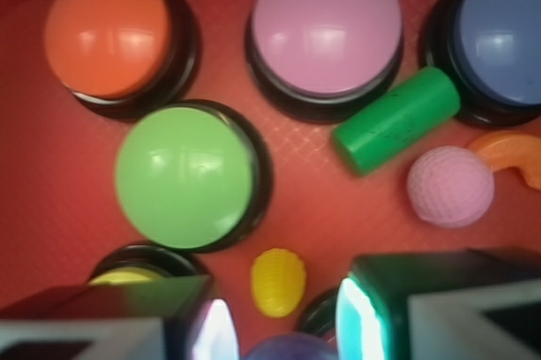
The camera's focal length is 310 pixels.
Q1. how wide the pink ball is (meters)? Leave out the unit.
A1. 0.041

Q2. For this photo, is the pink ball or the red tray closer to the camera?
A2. pink ball

